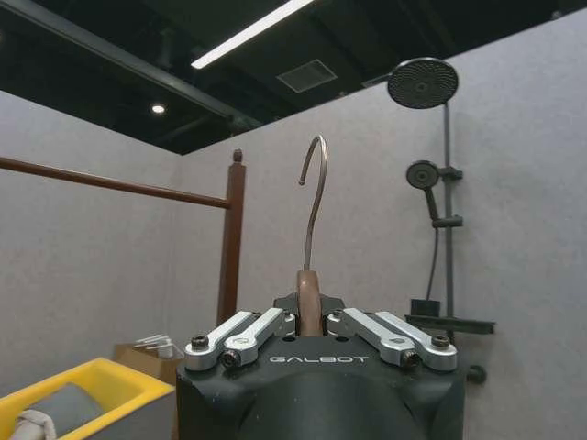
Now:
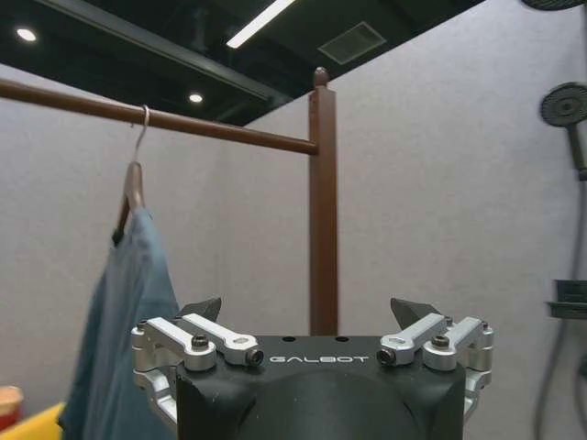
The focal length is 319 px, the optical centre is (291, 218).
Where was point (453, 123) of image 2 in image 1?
[362, 172]
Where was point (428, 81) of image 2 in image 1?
[348, 135]
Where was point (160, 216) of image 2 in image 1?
[116, 225]
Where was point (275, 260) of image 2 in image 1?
[220, 270]
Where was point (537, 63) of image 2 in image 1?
[418, 137]
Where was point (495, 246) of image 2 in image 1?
[382, 270]
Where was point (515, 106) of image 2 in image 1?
[402, 166]
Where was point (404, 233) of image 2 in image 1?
[322, 255]
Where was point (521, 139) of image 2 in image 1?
[404, 192]
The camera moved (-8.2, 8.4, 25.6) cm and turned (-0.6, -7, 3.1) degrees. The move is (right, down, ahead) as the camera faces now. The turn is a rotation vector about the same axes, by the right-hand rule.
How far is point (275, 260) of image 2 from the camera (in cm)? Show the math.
In image 1: (220, 270)
Lens distortion: small
Corrected for the turn = (220, 270) rotated by (0.6, 7, -3.1) degrees = (263, 268)
Shift in x = 263 - 275 = -12 px
Pixels from centre = 263 - 291 = -28 px
Depth = (focal length × move right - pixels from centre × move ahead) / shift = (319 × (-8.2) - (-28) × 25.6) / (-12) = (-2615.8 - (-716.8)) / (-12) = -1899 / (-12) = 158.2 cm
